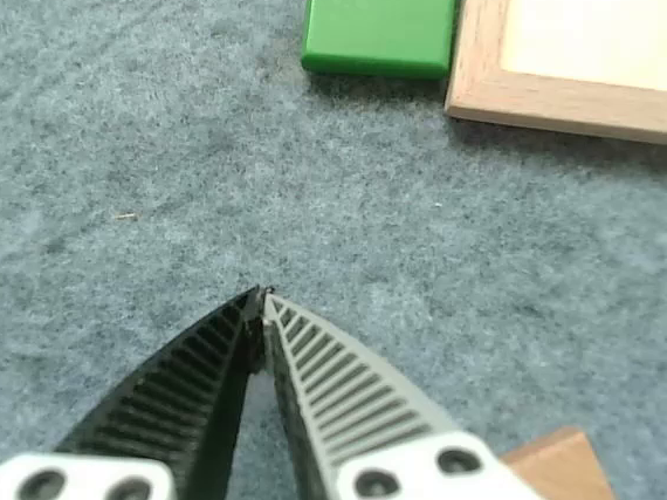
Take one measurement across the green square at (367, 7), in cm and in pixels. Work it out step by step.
Physical span ≈ 3.5 cm
Edge pixels: (307, 4), (455, 13)
Apparent span = sqrt((455 - 307)^2 + (13 - 4)^2) = 148 px
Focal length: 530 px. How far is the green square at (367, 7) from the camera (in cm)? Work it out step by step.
Distance = focal length * physical span / apparent span = 530 * 3.5 / 148 = 12.5 cm
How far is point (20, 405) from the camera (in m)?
0.138
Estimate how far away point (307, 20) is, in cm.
12.7
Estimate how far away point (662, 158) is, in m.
0.125
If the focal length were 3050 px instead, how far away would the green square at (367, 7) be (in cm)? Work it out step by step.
Distance = focal length * physical span / apparent span = 3050 * 3.5 / 148 = 72.1 cm
